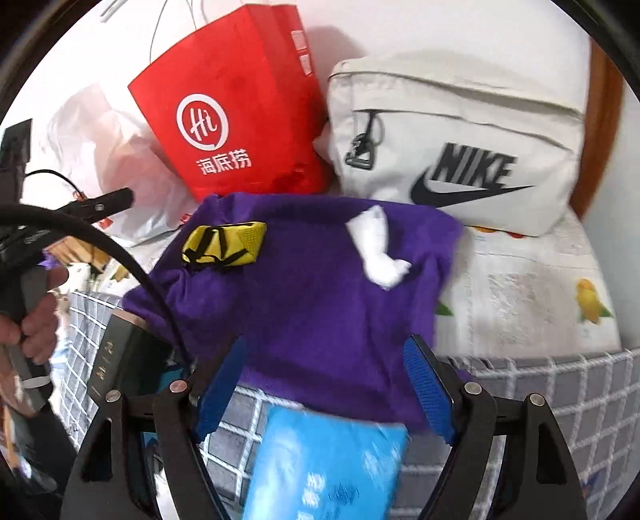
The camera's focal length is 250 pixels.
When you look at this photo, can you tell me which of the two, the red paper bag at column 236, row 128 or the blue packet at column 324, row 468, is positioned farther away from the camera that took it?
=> The red paper bag.
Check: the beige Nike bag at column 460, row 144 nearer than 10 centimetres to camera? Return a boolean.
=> False
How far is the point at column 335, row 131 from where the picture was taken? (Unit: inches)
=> ~10.0 inches.
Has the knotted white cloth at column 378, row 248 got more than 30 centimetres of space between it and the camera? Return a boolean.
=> False
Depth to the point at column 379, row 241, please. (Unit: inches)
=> ~9.2 inches.
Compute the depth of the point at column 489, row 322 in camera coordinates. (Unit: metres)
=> ~0.190 metres.
